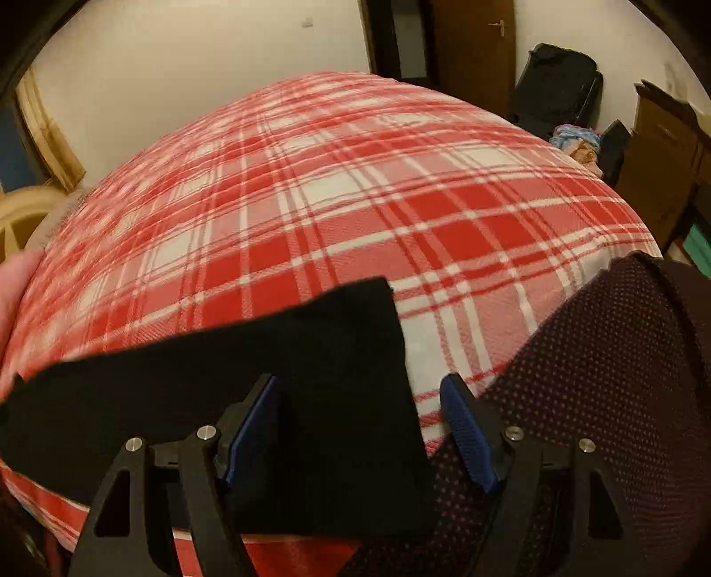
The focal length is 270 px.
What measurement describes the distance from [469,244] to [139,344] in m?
0.220

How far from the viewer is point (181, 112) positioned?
107.7cm

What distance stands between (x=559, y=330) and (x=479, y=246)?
0.064 m

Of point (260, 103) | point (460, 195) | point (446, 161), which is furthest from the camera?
point (260, 103)

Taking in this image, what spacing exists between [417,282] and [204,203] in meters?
0.237

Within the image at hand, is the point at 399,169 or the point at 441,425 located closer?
the point at 441,425

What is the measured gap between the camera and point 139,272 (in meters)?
0.197

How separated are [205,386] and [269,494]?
0.207 ft

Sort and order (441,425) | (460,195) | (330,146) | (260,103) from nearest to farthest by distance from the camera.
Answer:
1. (441,425)
2. (460,195)
3. (330,146)
4. (260,103)

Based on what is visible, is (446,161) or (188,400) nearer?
(188,400)

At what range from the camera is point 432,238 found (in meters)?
0.147

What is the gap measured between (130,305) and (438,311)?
0.234 m

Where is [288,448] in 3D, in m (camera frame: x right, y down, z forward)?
(-0.029, 0.060, 0.101)

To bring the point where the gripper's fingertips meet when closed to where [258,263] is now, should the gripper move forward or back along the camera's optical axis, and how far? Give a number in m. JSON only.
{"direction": "forward", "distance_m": 0.032}

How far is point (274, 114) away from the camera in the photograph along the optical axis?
442mm

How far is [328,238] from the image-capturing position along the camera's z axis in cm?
16.2

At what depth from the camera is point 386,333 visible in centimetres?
12.2

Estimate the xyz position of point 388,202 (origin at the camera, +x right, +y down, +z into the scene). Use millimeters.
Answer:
(20, -69, 174)

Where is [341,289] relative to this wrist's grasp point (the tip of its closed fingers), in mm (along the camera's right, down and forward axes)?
(-9, -44, 8)

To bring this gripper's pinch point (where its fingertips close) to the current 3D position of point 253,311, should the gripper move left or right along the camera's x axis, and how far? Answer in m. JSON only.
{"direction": "left", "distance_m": 0.057}

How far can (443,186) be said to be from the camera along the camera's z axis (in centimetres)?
17.5

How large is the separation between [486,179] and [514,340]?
130mm

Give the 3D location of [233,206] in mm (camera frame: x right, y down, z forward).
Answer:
(-112, -89, 216)

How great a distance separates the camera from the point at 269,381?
0.104m

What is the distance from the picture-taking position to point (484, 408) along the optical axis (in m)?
0.080

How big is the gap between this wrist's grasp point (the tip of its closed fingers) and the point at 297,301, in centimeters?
5.1
